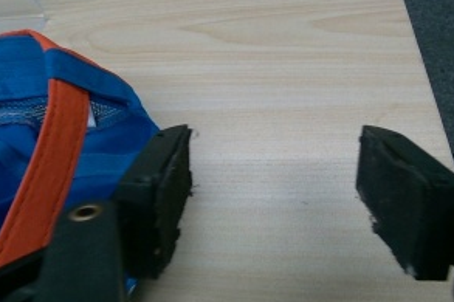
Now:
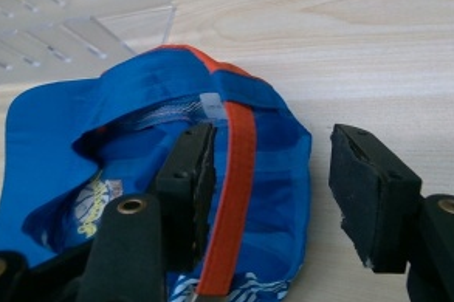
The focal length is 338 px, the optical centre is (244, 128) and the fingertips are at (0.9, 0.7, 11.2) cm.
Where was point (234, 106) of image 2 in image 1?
[63, 85]
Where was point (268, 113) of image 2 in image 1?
[116, 107]
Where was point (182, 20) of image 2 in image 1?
[53, 30]
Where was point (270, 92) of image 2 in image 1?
[123, 86]
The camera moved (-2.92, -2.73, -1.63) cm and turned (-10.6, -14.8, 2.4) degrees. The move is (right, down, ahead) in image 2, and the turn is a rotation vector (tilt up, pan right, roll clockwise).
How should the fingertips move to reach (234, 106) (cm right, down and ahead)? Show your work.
Match in image 1: (63, 85)
Lens distortion: small
With the camera's turn undone = (63, 85) rotated by (10.6, 14.8, -2.4) degrees = (157, 32)
Parallax in x = 157 − 234 = -77 px
Pixels from centre = 157 − 244 = -87 px
Depth = (focal length × move right − pixels from centre × move ahead) / parallax = (338 × (-2.92) − (-87) × (-1.63)) / (-77) = (-986.96 − 141.81) / (-77) = -1128.77 / (-77) = 14.7 cm
Right of the camera = (x − centre x) × depth / focal length = (234 − 244) × 14.7 / 338 = -0.4 cm
Down from the camera = (y − centre y) × depth / focal length = (106 − 128) × 14.7 / 338 = -1.0 cm
Offset = (right, down, depth) − fingertips = (-0.4, -1.0, 14.7) − (0.9, 0.7, 11.2) = (-1.3, -1.7, 3.5) cm
Is that point where the fingertips would close? no
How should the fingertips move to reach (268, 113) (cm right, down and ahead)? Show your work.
Match in image 1: (116, 107)
Lens distortion: small
With the camera's turn undone = (116, 107) rotated by (10.6, 14.8, -2.4) degrees = (205, 49)
Parallax in y = 49 − 113 = -64 px
Pixels from centre = 49 − 128 = -79 px
Depth = (focal length × move down − pixels from centre × move ahead) / parallax = (338 × (-2.73) − (-79) × (-1.63)) / (-64) = (-922.74 − 128.77) / (-64) = -1051.51 / (-64) = 16.4 cm
Right of the camera = (x − centre x) × depth / focal length = (268 − 244) × 16.4 / 338 = 1.2 cm
Down from the camera = (y − centre y) × depth / focal length = (113 − 128) × 16.4 / 338 = -0.7 cm
Offset = (right, down, depth) − fingertips = (1.2, -0.7, 16.4) − (0.9, 0.7, 11.2) = (0.3, -1.4, 5.2) cm
Is that point where the fingertips would close? no
